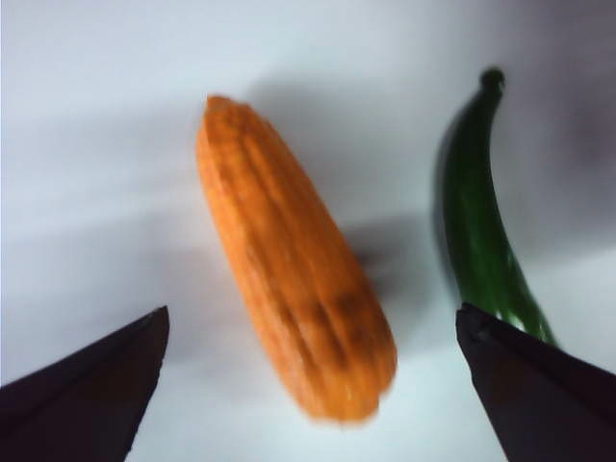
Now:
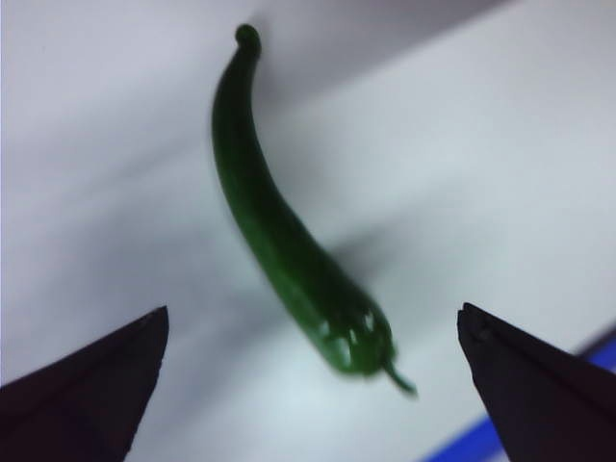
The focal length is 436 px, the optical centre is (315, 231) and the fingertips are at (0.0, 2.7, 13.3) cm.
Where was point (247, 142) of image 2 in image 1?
[483, 177]
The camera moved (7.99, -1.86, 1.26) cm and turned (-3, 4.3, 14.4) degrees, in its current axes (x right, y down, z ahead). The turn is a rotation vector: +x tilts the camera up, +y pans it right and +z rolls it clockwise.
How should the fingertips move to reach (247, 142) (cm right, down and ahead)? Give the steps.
In image 1: (483, 177)
Lens distortion: small
With the camera's turn undone = (483, 177) rotated by (3, -4.3, -14.4) degrees = (427, 120)
Disparity in x = 427 − 247 = 180 px
Pixels from centre = 427 − 315 = 112 px
Depth = (focal length × move right − pixels from centre × move ahead) ÷ disparity = (436 × 7.99 − 112 × 1.26) ÷ 180 = (3483.64 − 141.12) ÷ 180 = 3342.52 ÷ 180 = 18.6 cm
Right of the camera = (x − centre x) × depth ÷ focal length = (247 − 315) × 18.6 ÷ 436 = -2.9 cm
Down from the camera = (y − centre y) × depth ÷ focal length = (142 − 231) × 18.6 ÷ 436 = -3.8 cm
Offset = (right, down, depth) − fingertips = (-2.9, -3.8, 18.6) − (0.0, 2.7, 13.3) = (-2.9, -6.5, 5.3) cm
Would closing now pinch that exact spot? no
